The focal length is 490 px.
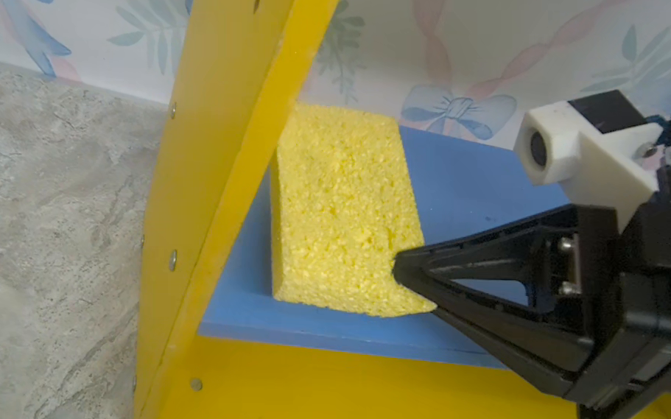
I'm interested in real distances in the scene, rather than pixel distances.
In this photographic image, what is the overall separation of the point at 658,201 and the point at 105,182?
0.404m

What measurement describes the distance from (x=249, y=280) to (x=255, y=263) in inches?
0.51

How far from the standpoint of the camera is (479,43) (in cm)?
64.2

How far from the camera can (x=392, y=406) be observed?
413mm

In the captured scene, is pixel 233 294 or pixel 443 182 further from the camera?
pixel 443 182

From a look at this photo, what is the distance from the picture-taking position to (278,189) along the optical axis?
25.8cm

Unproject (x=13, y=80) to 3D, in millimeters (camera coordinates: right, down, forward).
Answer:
(-351, -134, 479)

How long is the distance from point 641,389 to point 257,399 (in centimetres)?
22.6

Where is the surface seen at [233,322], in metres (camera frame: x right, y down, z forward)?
(-0.051, 0.052, 0.235)

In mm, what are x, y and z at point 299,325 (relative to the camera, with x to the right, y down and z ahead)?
(-20, 55, 252)

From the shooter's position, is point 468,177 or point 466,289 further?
point 468,177

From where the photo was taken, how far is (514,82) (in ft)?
2.252

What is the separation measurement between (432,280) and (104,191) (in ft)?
1.061

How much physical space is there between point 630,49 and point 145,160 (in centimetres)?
57.5

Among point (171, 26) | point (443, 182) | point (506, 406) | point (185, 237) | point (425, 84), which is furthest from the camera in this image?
point (425, 84)

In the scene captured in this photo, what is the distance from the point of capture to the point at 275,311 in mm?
251

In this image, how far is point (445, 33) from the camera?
62.4cm

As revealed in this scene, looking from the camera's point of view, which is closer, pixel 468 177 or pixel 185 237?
pixel 185 237

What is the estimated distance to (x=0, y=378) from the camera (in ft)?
0.941

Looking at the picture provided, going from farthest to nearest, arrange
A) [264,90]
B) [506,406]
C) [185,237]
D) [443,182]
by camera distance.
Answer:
[506,406] → [443,182] → [185,237] → [264,90]

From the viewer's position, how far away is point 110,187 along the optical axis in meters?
0.442

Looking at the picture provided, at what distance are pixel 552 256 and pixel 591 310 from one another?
0.032 metres

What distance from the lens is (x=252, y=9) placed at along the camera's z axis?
0.174 meters
